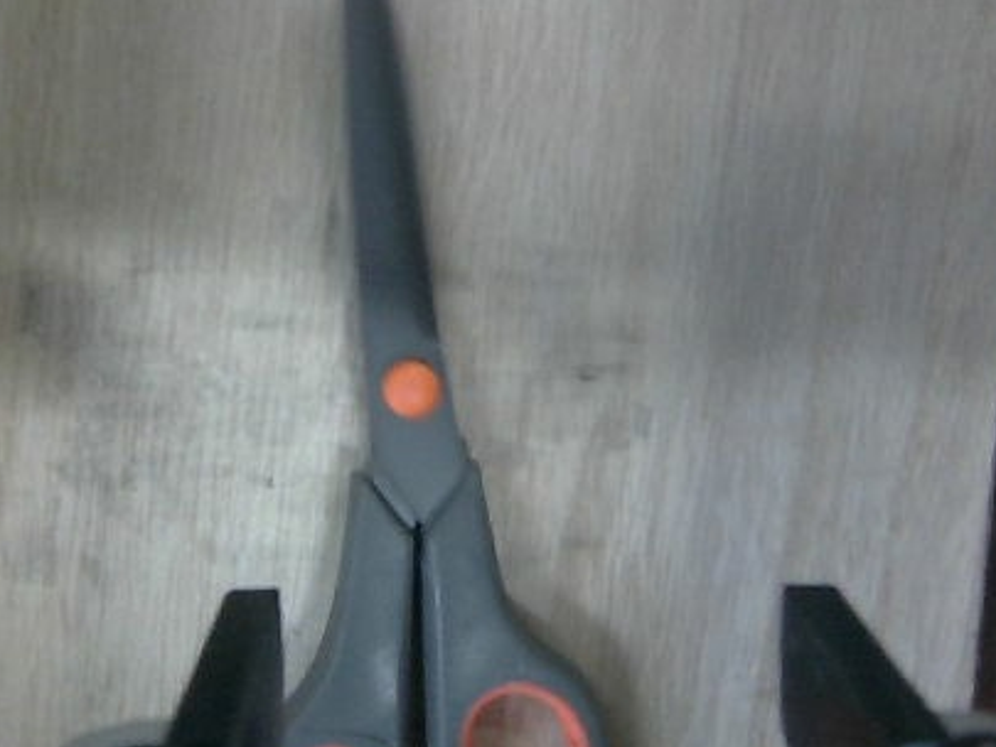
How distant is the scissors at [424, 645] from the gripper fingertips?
Looks like 4.4 cm.

